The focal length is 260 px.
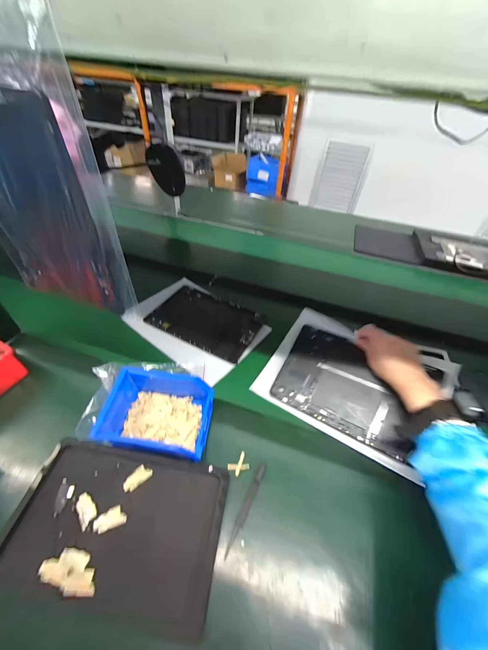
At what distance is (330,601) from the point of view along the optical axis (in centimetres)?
29.0

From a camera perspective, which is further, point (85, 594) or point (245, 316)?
point (245, 316)

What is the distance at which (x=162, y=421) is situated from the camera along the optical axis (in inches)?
15.65

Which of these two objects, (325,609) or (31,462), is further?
(31,462)

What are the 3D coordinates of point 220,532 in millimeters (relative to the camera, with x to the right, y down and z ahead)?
(-29, 261, 325)

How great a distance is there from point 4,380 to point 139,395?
0.248m

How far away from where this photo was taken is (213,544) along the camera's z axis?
0.986ft

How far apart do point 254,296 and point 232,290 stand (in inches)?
2.41

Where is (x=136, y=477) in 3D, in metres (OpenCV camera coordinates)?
(-0.146, 0.208, 0.353)

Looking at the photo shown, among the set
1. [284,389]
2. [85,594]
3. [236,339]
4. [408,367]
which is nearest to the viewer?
[85,594]

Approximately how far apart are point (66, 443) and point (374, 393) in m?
0.477

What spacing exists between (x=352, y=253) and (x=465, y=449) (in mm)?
939

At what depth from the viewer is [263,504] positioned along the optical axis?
34.8 cm

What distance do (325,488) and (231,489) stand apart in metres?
0.130

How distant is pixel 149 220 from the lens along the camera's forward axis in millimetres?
1075

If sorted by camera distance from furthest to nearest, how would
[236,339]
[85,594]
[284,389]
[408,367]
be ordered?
[236,339] → [284,389] → [408,367] → [85,594]

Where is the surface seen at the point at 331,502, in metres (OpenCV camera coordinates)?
(0.116, 0.237, 0.345)

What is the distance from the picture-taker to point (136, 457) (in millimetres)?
368

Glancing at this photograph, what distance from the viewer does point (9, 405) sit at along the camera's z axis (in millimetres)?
464

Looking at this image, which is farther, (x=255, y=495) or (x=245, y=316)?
(x=245, y=316)

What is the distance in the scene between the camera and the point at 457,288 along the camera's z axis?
79.6 cm

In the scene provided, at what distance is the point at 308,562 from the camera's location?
1.016 feet

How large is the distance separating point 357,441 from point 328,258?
0.932 m
